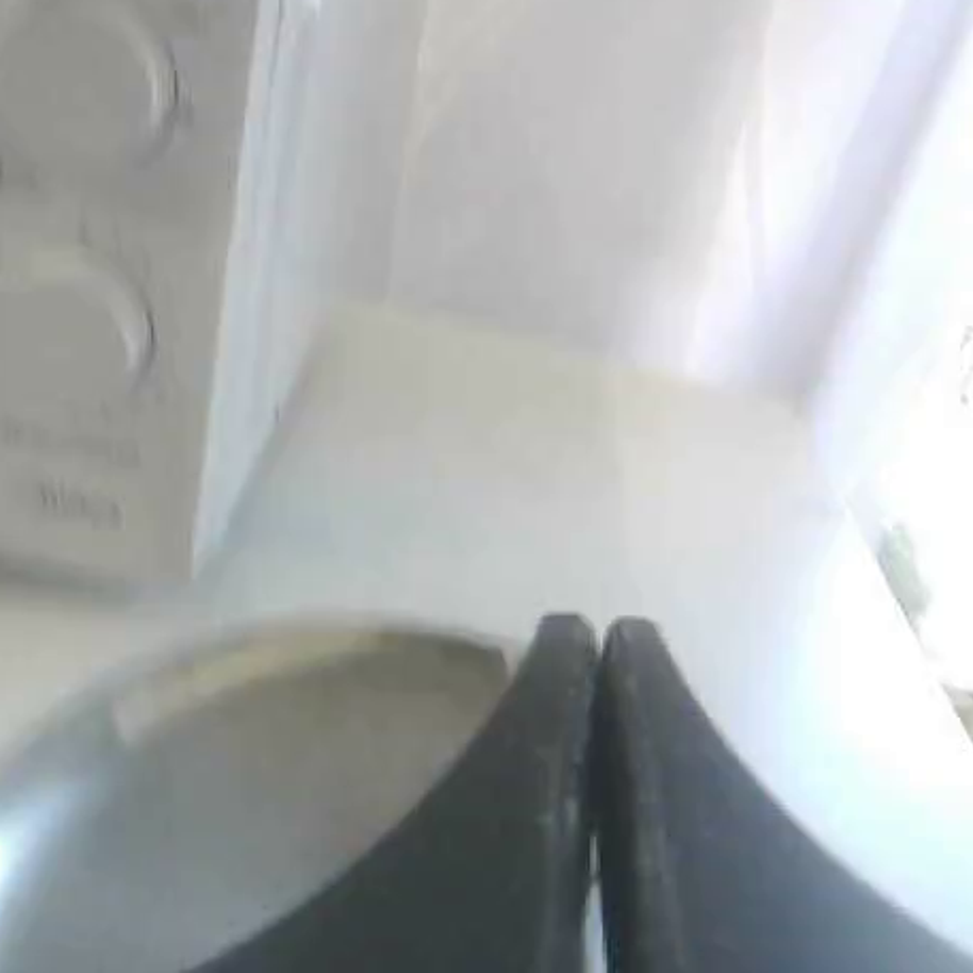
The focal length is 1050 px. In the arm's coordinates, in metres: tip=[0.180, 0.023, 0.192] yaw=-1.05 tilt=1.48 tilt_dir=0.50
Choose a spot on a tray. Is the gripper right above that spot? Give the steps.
Tray: at (175, 805)
Spot straight below the gripper: below the picture
Gap right in the picture ≈ -0.086 m
Gap up in the picture ≈ 0.141 m
Picture right, in the arm's axes = (cos(yaw), sin(yaw)) = (cos(-1.05), sin(-1.05)) = (0.498, -0.867)
Picture up, in the arm's axes = (-sin(yaw), cos(yaw)) = (0.867, 0.498)
Move = gap right * picture right + gap up * picture up = -0.086 * (0.498, -0.867) + 0.141 * (0.867, 0.498) = (0.079, 0.145) m
Target = tip + move = (0.180, 0.023) + (0.079, 0.145) = (0.259, 0.168) m
Distance to move = sqrt(0.079^2 + 0.145^2) = 0.165 m
Lined up (within 0.02 m)? 0.165 >= 0.02, so no
